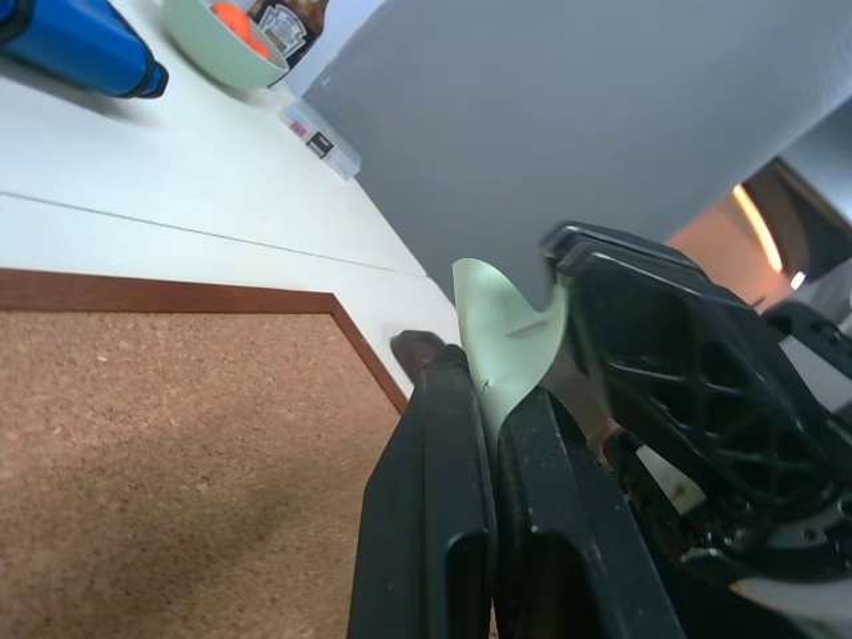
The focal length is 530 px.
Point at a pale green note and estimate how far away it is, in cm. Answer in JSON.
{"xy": [506, 326], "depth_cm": 9.2}
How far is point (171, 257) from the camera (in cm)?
26.7
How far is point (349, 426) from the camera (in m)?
0.273
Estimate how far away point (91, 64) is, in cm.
27.1
